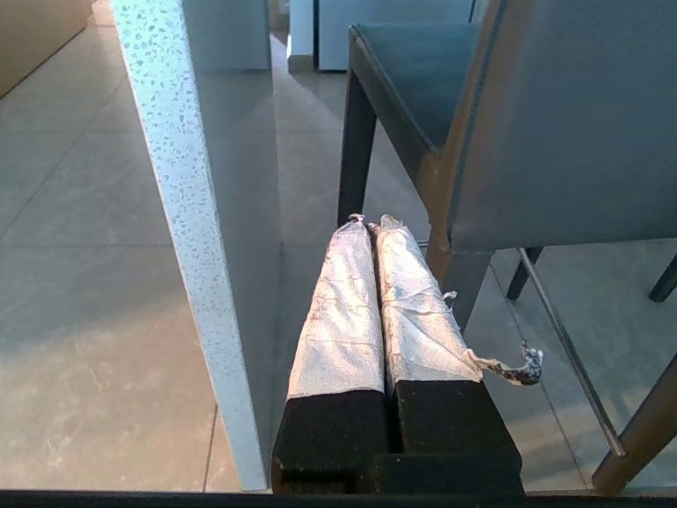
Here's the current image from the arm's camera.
What's the 3D distance the spot at pixel (285, 315) to the spot at pixel (293, 286)?
3.3 inches
Farther one, the spot at pixel (347, 192) or the spot at pixel (293, 286)?
the spot at pixel (293, 286)
how far between the spot at pixel (563, 82) and the spot at pixel (80, 257)
42.6 inches
